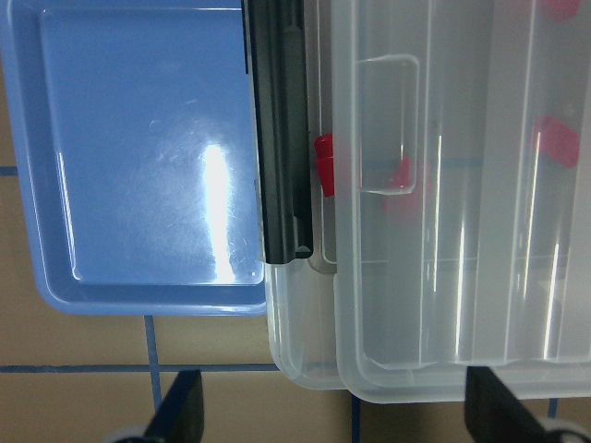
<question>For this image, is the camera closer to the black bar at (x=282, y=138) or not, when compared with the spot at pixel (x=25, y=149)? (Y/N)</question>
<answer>Y</answer>
